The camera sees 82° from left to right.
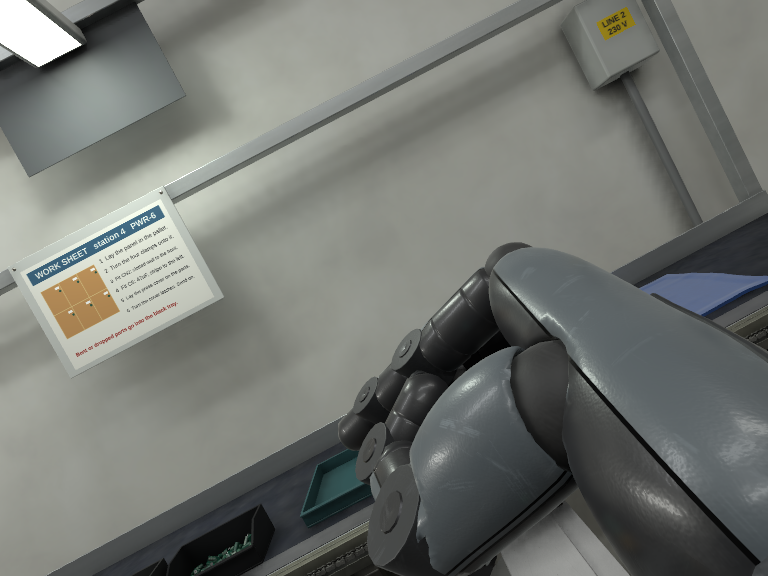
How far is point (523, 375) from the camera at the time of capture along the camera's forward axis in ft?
0.275

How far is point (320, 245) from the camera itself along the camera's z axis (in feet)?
3.112

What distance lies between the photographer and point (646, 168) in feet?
3.173

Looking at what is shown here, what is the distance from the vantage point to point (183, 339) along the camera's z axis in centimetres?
94.5

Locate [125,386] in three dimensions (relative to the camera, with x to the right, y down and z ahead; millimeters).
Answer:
(-551, 210, 944)

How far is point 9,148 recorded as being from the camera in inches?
36.25

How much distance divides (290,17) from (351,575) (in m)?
1.006

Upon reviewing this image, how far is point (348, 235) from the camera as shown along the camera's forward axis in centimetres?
95.0

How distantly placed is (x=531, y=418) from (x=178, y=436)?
3.386 feet

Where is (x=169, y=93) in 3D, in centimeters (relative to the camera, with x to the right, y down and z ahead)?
(-41.4, -37.5, 85.4)

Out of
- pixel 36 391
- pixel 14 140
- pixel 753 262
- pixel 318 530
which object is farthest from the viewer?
pixel 36 391

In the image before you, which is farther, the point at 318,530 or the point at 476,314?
the point at 318,530

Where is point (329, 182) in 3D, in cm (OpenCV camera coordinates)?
(-11.6, -22.5, 94.5)

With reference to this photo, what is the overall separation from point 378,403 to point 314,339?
812 millimetres

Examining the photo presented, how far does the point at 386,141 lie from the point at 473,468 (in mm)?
929

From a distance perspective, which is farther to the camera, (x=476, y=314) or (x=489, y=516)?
(x=476, y=314)

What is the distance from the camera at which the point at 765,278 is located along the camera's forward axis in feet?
1.970

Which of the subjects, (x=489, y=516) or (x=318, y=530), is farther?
(x=318, y=530)

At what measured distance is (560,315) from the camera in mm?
89

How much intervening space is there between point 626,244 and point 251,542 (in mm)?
913

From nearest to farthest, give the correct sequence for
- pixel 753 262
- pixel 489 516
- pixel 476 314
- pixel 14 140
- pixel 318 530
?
pixel 489 516
pixel 476 314
pixel 318 530
pixel 753 262
pixel 14 140

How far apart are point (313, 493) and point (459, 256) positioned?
0.550 m

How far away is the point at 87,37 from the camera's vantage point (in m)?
0.846
